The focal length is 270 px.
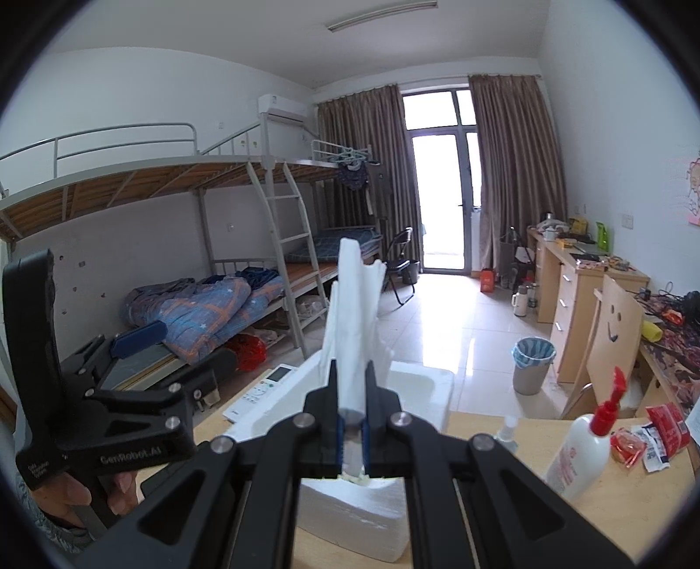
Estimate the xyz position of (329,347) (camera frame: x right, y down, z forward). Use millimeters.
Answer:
(-13, 30, 159)

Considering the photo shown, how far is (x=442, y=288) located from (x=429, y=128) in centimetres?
214.2

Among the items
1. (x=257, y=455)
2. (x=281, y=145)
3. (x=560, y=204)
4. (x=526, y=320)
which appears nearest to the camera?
(x=257, y=455)

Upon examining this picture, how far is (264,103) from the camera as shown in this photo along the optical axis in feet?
8.147

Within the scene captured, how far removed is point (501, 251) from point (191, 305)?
295.1 centimetres

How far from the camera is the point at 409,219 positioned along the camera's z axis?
11.151 ft

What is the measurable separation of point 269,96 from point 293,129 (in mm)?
725

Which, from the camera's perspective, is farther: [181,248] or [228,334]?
[181,248]

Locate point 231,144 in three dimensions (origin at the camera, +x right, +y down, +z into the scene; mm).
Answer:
(-1173, -1515, 2144)

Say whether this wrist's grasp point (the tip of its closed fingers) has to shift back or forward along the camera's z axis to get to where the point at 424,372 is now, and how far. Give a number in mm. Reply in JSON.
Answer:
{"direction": "forward", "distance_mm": 142}

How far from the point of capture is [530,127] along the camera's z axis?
218.9 centimetres

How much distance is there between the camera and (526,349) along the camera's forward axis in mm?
1322

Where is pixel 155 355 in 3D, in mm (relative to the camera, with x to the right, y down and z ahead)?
(-1092, 318, 1188)

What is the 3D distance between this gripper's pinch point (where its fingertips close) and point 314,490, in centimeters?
10.5

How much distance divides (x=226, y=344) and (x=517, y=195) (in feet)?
11.191

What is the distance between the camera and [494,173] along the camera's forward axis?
2.639m

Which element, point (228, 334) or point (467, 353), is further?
point (467, 353)

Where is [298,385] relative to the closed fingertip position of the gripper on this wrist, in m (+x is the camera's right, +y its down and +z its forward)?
(-0.058, 0.059, 0.151)

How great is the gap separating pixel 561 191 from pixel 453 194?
1471 mm

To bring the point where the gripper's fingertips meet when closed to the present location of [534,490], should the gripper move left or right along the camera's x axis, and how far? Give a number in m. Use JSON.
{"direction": "right", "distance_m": 0.046}

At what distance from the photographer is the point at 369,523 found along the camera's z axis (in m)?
0.143

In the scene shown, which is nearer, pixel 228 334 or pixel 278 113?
pixel 228 334

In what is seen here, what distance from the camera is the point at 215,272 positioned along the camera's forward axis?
239.0cm

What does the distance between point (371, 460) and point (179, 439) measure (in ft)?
0.253

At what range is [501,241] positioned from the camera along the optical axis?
2.777m

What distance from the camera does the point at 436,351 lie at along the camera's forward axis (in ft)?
6.188

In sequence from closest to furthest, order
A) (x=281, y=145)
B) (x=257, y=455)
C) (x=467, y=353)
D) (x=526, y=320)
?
1. (x=257, y=455)
2. (x=467, y=353)
3. (x=526, y=320)
4. (x=281, y=145)
